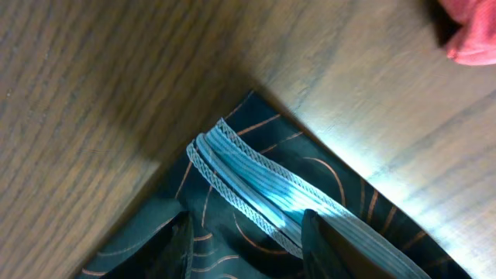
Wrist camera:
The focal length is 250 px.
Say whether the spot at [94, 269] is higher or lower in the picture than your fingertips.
The spot at [94, 269] is lower in the picture.
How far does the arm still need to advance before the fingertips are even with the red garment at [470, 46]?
1.3 cm ahead.
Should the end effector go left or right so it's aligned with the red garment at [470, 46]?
Right, as far as I can tell.
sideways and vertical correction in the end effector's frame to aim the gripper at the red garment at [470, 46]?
The gripper should go 7.2 cm to the right and 6.5 cm up.
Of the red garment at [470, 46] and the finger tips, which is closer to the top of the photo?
The red garment at [470, 46] is nearer the top of the photo than the finger tips.
